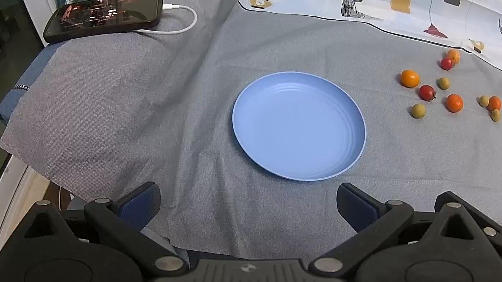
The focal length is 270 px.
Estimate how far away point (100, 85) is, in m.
0.239
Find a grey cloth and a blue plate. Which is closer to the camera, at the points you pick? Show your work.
Grey cloth: at (119, 111), depth ≈ 24.6 cm
Blue plate: at (297, 124), depth ≈ 39.0 cm
Compare the depths: 24.6 < 39.0
Closer: grey cloth
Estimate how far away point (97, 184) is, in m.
0.212
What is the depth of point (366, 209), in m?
0.104
